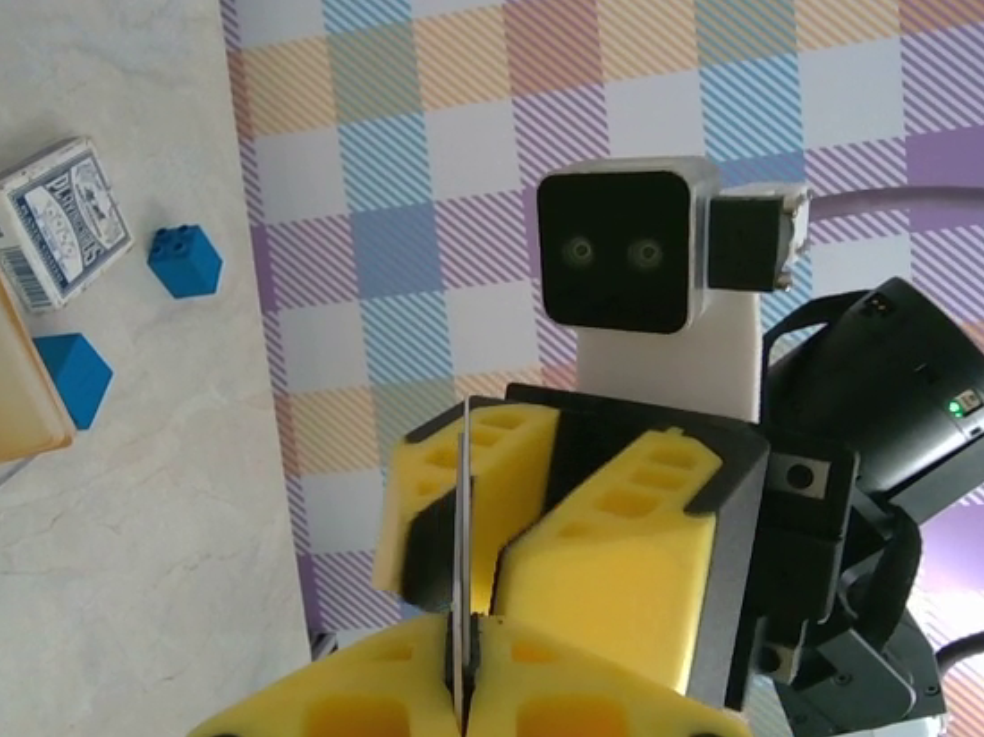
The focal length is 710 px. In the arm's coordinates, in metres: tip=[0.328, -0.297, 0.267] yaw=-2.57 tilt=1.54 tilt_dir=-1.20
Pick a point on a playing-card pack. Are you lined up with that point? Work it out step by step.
Playing-card pack: pixel (54, 217)
Spot straight below the gripper: left of the picture
Error right in the picture ~ 0.026 m
Error up in the picture ~ 0.286 m
Picture right, in the arm's axes = (cos(yaw), sin(yaw)) = (cos(-2.57), sin(-2.57)) = (-0.841, -0.541)
Picture up, in the arm's axes = (-sin(yaw), cos(yaw)) = (0.541, -0.841)
Move = error right * picture right + error up * picture up = 0.026 * (-0.841, -0.541) + 0.286 * (0.541, -0.841) = (0.133, -0.255) m
Target = tip + move = (0.328, -0.297) + (0.133, -0.255) = (0.461, -0.552) m
Length of the move = sqrt(0.133**2 + (-0.255)**2) = 0.288 m
Lined up (within 0.02 m)? 0.288 >= 0.02, so no
